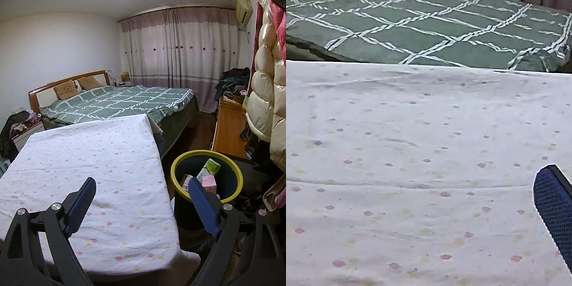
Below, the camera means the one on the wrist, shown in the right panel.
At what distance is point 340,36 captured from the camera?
124.9 centimetres

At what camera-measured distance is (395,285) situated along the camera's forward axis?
26.7 centimetres

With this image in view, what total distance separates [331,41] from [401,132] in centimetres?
92.5

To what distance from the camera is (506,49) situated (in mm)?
1267

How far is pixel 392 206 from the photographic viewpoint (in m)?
0.344

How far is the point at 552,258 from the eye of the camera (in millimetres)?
302

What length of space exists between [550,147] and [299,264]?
372 mm

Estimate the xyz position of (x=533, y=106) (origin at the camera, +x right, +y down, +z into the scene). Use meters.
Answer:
(0.190, -0.061, 0.557)

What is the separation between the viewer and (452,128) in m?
0.479

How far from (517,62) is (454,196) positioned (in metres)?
0.880

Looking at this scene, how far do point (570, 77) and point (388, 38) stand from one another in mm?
864

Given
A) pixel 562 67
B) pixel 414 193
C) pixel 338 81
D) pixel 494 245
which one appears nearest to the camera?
pixel 494 245

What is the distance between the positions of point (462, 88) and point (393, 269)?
0.370 meters

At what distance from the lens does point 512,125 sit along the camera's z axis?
50.1 cm

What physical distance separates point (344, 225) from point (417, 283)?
96 millimetres

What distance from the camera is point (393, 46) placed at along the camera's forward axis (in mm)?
1218

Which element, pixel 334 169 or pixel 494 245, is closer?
pixel 494 245

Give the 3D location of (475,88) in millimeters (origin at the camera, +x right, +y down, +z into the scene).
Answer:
(85, -96, 572)

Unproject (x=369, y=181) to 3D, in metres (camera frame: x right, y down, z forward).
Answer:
(-0.068, 0.045, 0.369)

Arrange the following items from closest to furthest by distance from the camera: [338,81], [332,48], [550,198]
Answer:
[550,198] → [338,81] → [332,48]

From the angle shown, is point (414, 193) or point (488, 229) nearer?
point (488, 229)

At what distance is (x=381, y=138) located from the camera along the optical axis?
43.9cm

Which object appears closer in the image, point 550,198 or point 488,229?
point 550,198
